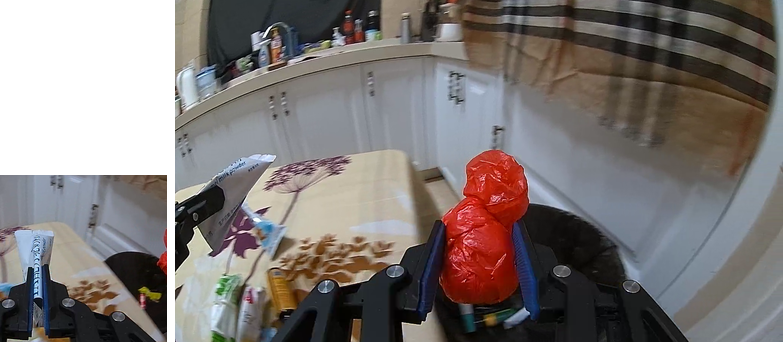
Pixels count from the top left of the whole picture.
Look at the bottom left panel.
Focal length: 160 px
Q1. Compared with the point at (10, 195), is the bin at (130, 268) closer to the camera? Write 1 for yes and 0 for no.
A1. 1

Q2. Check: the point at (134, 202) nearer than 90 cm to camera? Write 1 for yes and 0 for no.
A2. 1

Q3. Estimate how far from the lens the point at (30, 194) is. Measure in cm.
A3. about 107.5 cm

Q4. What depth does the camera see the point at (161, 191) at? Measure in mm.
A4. about 408 mm

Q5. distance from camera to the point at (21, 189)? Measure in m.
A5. about 1.002 m

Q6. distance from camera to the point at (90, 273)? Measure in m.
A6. about 0.284 m

